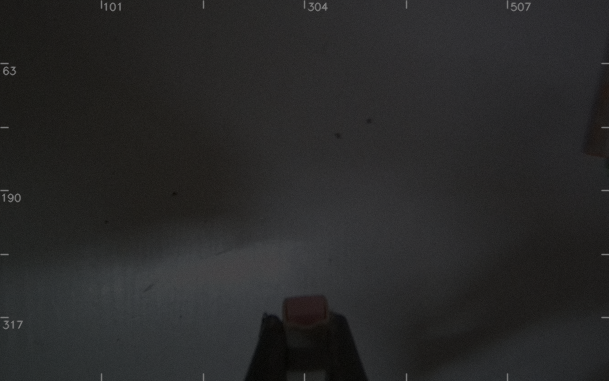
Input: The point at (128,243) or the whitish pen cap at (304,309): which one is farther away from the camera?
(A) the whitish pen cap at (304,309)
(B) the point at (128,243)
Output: B
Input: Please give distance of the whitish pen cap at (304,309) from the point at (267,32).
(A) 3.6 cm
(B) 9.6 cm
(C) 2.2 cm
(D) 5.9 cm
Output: B
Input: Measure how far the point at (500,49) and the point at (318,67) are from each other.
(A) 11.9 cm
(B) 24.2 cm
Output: A
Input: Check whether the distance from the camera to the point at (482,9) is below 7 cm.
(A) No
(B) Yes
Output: A
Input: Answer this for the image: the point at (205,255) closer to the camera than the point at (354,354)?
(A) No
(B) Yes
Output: A
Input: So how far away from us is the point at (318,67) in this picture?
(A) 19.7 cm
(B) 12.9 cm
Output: B
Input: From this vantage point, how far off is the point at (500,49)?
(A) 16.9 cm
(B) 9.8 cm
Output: A
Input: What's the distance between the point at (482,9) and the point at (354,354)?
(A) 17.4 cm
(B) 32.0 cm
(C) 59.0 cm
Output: A
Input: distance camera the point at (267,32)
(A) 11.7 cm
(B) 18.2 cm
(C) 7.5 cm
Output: A
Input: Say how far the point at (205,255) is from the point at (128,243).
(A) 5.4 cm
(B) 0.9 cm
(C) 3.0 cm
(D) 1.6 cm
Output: C
